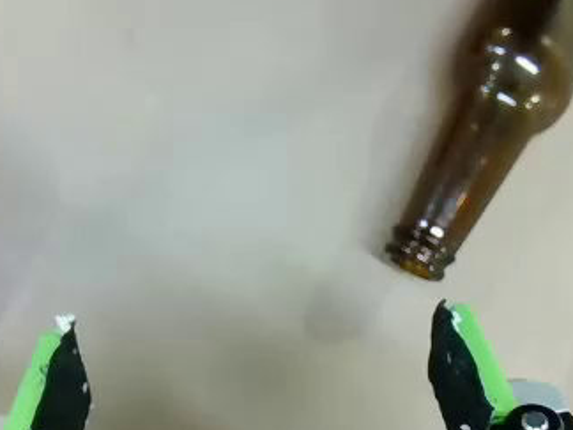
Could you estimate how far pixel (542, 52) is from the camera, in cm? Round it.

24 centimetres

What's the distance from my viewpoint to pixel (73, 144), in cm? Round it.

24 centimetres

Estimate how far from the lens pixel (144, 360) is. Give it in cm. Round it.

24 centimetres

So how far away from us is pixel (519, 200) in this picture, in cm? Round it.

28 centimetres

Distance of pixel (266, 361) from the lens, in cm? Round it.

25 centimetres

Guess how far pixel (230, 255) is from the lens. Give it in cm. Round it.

25 centimetres

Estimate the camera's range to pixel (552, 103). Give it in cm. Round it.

24 centimetres

